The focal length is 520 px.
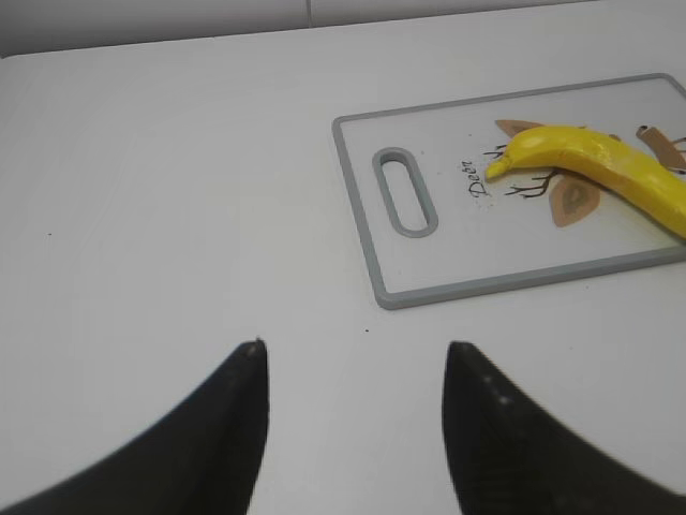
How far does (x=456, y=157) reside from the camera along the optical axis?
48.7 centimetres

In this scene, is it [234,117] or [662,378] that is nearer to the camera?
[662,378]

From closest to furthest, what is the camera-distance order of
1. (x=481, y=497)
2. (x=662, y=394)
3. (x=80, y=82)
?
(x=481, y=497)
(x=662, y=394)
(x=80, y=82)

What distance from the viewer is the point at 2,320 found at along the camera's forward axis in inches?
15.69

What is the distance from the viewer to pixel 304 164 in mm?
497

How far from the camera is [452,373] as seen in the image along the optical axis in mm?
109

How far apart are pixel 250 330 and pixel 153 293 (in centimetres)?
8.6

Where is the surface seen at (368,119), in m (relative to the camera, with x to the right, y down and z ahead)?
(0.022, -0.122, 0.526)

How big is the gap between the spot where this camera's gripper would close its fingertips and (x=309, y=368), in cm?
25.4

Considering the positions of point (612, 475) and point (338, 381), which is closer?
point (612, 475)

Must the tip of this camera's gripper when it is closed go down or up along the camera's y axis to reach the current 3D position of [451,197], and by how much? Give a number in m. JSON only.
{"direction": "up", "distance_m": 0.071}

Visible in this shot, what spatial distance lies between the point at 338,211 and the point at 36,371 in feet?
0.836

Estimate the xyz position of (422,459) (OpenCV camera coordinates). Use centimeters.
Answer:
(4.8, 13.4, 32.7)

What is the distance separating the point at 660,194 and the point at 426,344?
221 mm

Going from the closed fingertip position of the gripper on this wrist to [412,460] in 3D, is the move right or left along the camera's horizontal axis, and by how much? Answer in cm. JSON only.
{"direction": "right", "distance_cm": 3.9}

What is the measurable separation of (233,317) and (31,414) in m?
0.143

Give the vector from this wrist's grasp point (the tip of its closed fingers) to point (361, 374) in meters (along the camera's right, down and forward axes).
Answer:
(0.009, 0.059, 0.243)

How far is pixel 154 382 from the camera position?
36.3 centimetres

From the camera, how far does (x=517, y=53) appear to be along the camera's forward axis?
60.1cm

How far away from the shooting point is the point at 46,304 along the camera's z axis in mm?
407

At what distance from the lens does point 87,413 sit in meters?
0.351

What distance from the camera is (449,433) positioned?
0.113 meters

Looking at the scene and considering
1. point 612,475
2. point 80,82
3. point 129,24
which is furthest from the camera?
point 129,24

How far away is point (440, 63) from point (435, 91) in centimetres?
5.2

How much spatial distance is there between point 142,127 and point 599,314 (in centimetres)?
45.4

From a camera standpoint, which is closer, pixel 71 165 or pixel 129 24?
pixel 71 165

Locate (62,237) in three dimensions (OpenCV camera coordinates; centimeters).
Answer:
(-23.9, -0.4, 44.8)
